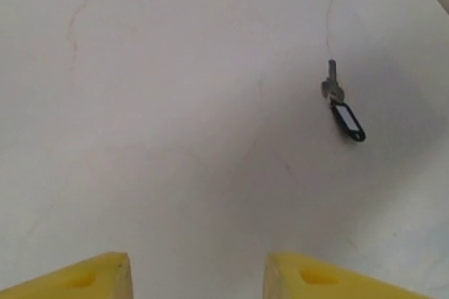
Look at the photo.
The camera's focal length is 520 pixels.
Question: Would moving the gripper 8 in in its pointing direction leave it still before the dark tag located at (343, 113)? Yes or no?
Answer: Yes

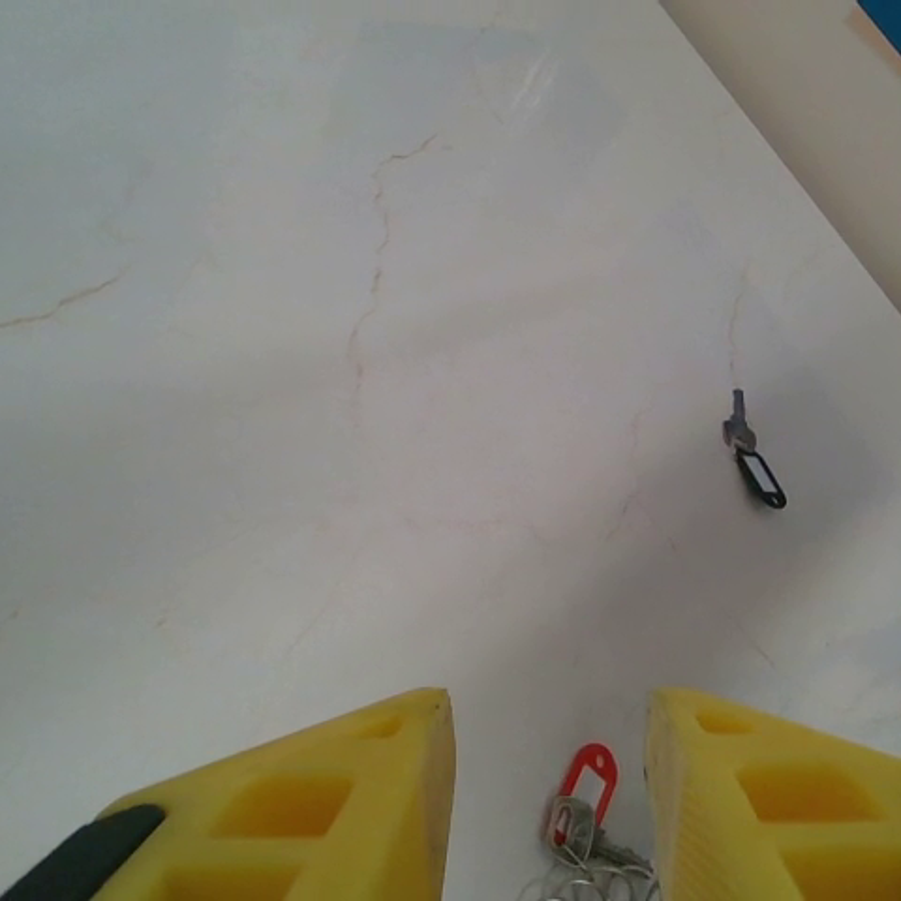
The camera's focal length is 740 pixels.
Question: Would moving the gripper 30 in in its pointing direction leave it still before the loose key located at (753, 472)? Yes or no?
Answer: No

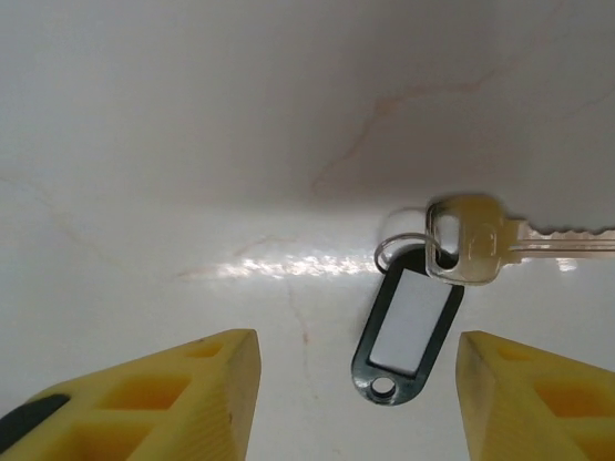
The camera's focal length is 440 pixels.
Question: Would moving the gripper 2 in in its pointing direction leave it still before the key located at (488, 244)? Yes or no?
Answer: No

